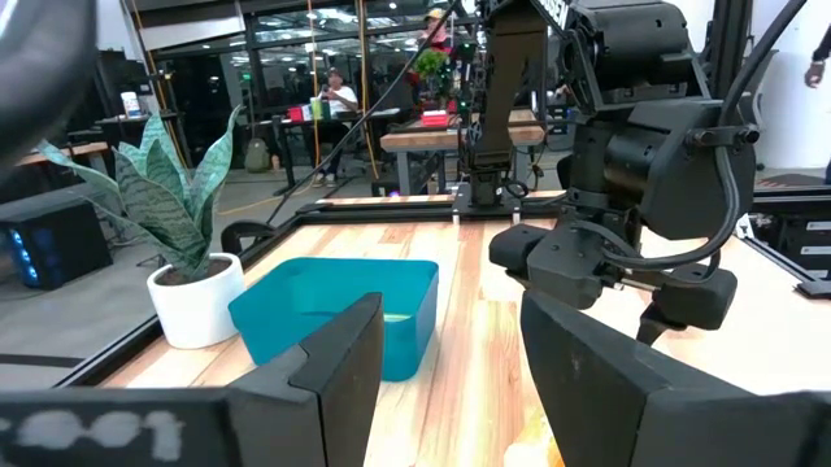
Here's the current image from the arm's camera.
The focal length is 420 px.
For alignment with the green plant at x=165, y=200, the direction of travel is left.
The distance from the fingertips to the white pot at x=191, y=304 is 413 millimeters.
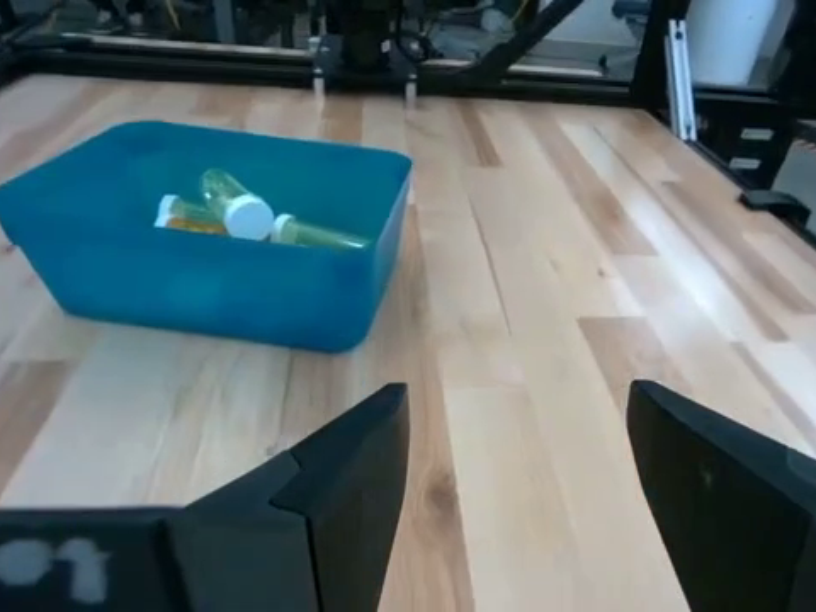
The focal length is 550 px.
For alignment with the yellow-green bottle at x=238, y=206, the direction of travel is left.
